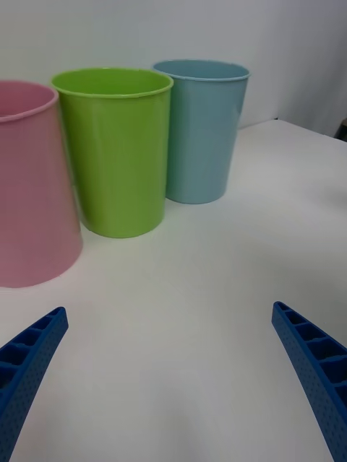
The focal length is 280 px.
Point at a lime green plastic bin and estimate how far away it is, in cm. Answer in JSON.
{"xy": [117, 137], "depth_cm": 35.5}
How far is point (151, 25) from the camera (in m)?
0.54
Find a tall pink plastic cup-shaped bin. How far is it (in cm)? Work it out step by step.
Position in the image: (39, 221)
Edge pixels: (40, 85), (40, 281)
Apparent span = 281 - 85 = 196 px
Physical span: about 25.3 cm
Depth = focal length * physical span / apparent span = 280 * 25.3 / 196 = 36.1 cm
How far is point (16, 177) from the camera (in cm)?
29.1
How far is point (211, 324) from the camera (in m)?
0.34
